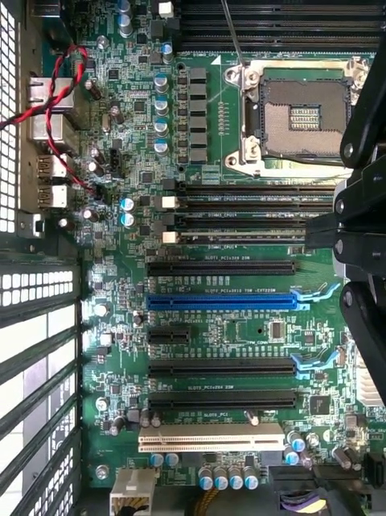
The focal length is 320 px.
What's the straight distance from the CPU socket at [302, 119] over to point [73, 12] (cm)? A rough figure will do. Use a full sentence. The Euclidean distance from the CPU socket at [302, 119] to point [73, 12] measures 16 cm.
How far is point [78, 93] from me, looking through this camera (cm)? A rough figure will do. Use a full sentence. Point [78, 93] has a depth from the camera of 18 cm.
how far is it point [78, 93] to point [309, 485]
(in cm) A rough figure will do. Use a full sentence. The distance of point [78, 93] from point [309, 485] is about 26 cm.
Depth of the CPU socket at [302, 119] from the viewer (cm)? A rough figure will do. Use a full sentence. The depth of the CPU socket at [302, 119] is 20 cm.
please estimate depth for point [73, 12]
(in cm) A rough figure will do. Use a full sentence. The photo places point [73, 12] at a depth of 20 cm.
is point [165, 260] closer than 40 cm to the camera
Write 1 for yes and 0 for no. 1
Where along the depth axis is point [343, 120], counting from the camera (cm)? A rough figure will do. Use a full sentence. Relative to the camera, point [343, 120] sits at a depth of 20 cm.
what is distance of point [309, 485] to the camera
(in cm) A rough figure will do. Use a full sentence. Relative to the camera, point [309, 485] sits at a depth of 18 cm.
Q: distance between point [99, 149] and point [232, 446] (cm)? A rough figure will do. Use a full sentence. The direct distance between point [99, 149] and point [232, 446] works out to 20 cm.
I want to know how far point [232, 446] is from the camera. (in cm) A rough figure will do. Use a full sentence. From the viewpoint of this photo, point [232, 446] is 18 cm away.
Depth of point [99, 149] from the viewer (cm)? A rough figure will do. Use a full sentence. The z-distance from the camera to point [99, 149] is 20 cm.
